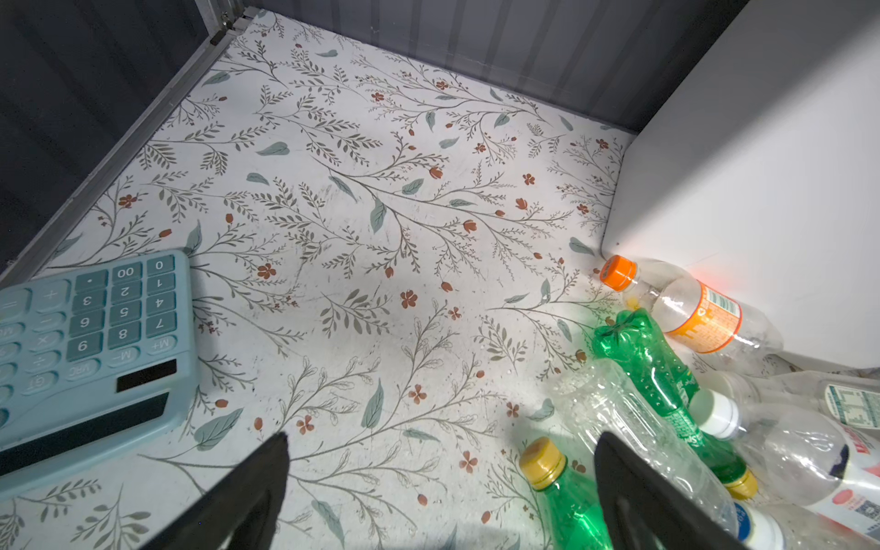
1. Counting the yellow-capped green bottle seen at (566, 489) and the blue calculator seen at (99, 360), how many lie further left in the image than the blue calculator seen at (99, 360): one or none?
None
2. To stack the blue calculator seen at (99, 360) on top of the yellow-capped green bottle seen at (566, 489), which way across the picture must the blue calculator seen at (99, 360) be moved, right or left?
Right
